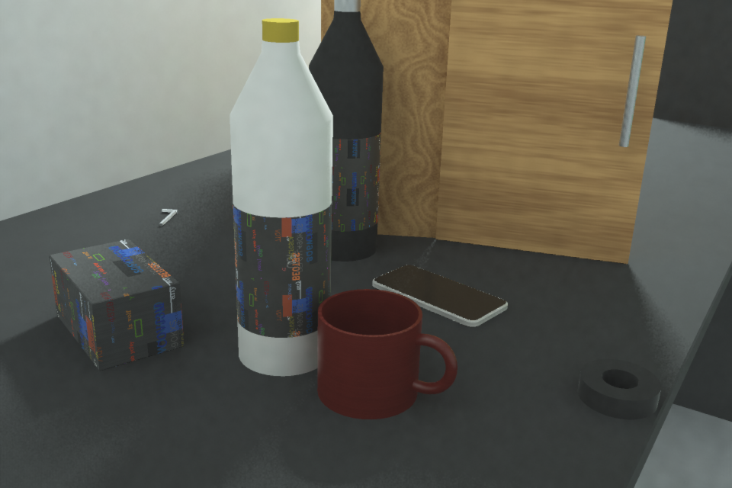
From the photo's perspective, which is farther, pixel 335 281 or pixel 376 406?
pixel 335 281

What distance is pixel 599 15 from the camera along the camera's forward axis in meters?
0.88

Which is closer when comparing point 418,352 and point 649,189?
point 418,352

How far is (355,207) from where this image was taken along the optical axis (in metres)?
0.94

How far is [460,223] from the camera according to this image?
101.5 centimetres

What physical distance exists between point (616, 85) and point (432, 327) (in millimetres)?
363

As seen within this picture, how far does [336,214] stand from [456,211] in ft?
0.56

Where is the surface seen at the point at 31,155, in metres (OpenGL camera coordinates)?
(-0.464, 0.122, -1.075)

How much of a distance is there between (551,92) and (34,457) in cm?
67.4

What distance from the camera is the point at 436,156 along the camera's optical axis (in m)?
1.00

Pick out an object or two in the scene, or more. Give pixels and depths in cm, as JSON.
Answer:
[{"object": "bottle", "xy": [281, 207], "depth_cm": 65.0}]

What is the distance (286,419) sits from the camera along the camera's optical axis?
649 mm

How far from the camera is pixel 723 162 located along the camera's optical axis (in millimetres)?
1440

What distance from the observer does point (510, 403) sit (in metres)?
0.68

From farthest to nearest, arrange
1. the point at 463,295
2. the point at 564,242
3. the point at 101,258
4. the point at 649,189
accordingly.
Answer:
the point at 649,189
the point at 564,242
the point at 463,295
the point at 101,258

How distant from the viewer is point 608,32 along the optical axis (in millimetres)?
883

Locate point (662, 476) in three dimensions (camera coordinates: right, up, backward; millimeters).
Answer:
(655, -512, -1708)

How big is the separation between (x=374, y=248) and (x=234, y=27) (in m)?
0.60
